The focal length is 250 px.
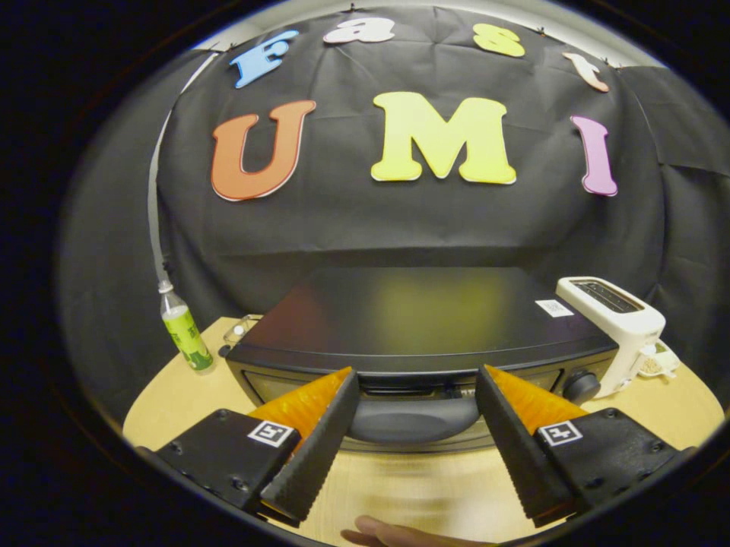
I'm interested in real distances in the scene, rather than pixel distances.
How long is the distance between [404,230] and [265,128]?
1.559 ft

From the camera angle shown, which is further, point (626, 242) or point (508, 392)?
point (626, 242)

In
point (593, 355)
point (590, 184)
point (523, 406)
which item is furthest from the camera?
point (590, 184)

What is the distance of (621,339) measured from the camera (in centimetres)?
15.3

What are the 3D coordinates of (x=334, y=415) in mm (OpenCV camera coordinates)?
(-18, 75, 95)

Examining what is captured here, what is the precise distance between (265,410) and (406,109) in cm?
61.8

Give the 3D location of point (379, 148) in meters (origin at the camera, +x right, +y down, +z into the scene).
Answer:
(0.016, -0.304, 0.458)

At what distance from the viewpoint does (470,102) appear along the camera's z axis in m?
0.401

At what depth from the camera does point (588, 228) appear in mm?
417

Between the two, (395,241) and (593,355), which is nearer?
(593,355)

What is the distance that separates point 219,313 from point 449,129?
784mm

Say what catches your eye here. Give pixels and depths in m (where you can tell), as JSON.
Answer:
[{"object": "door handle", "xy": [413, 420]}, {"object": "green-labelled bottle", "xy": [185, 332]}, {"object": "black toaster oven", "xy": [420, 323]}, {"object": "white pop-up toaster", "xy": [620, 323], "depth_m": 0.158}]

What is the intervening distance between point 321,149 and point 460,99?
0.358 metres

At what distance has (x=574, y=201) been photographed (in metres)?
0.405

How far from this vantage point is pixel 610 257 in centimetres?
42.1

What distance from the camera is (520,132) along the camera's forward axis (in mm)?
397

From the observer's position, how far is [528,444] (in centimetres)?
5.0

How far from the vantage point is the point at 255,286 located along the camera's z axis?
55.4 cm
